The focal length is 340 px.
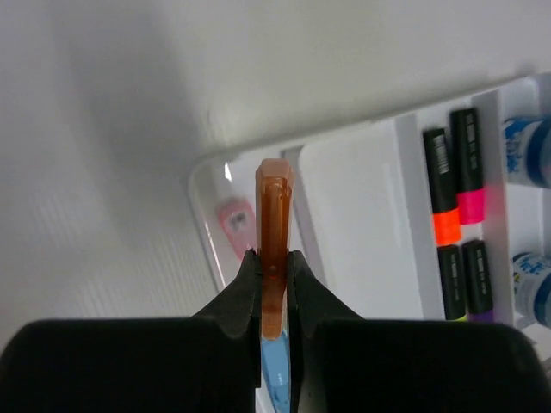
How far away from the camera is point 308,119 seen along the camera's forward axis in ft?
0.88

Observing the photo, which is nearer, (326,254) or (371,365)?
(371,365)

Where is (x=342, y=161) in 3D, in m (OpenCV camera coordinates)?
(0.050, -0.041, 0.281)

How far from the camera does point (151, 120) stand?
240mm

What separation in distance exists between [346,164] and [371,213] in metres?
0.05

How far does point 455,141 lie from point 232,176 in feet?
0.65

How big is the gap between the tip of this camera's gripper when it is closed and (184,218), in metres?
0.13

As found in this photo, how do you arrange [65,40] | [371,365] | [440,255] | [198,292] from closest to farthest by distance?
[371,365] → [65,40] → [198,292] → [440,255]

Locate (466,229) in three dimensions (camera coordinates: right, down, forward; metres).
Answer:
(0.180, 0.018, 0.329)

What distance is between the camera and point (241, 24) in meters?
0.24

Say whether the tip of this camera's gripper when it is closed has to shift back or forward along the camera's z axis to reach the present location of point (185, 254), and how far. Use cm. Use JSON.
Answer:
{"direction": "forward", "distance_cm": 11.6}

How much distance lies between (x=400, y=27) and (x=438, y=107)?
73 mm

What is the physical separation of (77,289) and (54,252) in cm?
3.2

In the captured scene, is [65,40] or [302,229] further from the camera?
[302,229]

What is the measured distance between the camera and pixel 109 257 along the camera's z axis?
25.1 centimetres

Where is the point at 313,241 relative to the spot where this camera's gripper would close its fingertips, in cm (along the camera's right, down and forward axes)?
(3.0, 0.5, 13.9)

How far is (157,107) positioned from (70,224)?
0.340ft

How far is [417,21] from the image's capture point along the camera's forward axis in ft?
0.90

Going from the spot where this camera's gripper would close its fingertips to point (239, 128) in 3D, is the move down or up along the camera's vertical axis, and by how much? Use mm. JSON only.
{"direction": "up", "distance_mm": 84}

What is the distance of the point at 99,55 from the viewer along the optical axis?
0.22 m

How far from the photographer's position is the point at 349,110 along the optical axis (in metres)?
0.28

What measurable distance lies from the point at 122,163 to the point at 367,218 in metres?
0.20

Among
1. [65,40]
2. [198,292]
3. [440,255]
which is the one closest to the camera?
[65,40]

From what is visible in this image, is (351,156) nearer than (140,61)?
No

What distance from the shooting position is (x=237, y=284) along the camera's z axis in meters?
0.10

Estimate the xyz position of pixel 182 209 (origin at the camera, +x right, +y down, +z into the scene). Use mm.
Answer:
(-76, -1, 258)

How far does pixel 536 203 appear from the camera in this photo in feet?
1.14
